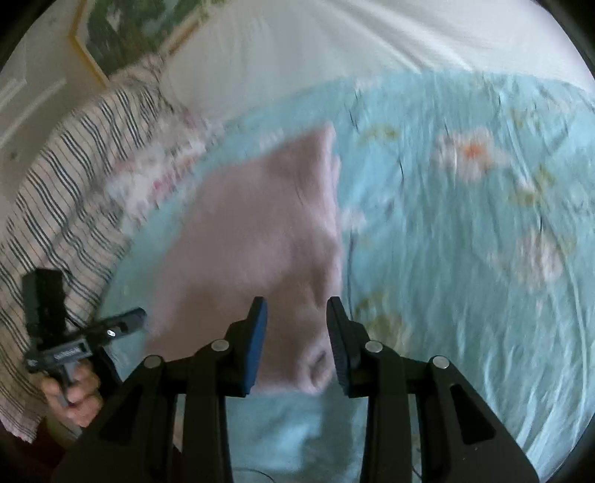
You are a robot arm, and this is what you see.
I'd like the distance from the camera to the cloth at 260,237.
About 8.0 in from the camera.
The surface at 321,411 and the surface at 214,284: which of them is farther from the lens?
The surface at 214,284, I'd say.
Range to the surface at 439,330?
4.6 in, roughly.
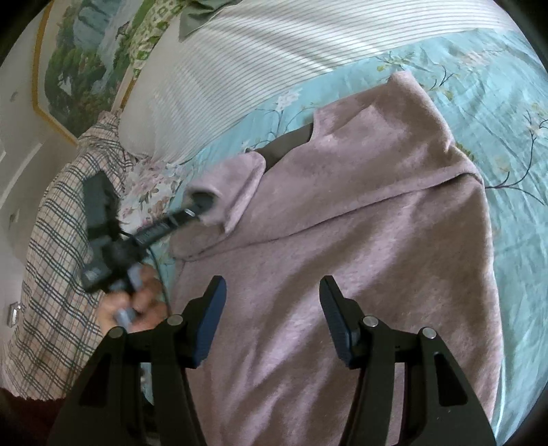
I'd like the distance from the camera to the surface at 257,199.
About 10.9 in from the camera.
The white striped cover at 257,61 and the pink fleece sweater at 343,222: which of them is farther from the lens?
The white striped cover, I'd say.
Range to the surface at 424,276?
4.4 in, roughly.
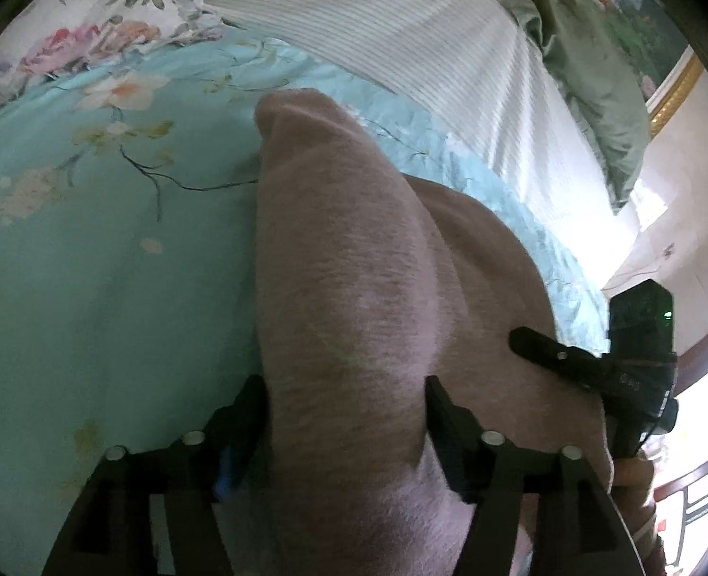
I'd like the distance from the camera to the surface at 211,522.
About 1.7 in from the camera.
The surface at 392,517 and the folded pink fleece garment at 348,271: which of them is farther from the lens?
The folded pink fleece garment at 348,271, I'd say.
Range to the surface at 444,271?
6.6 in, roughly.
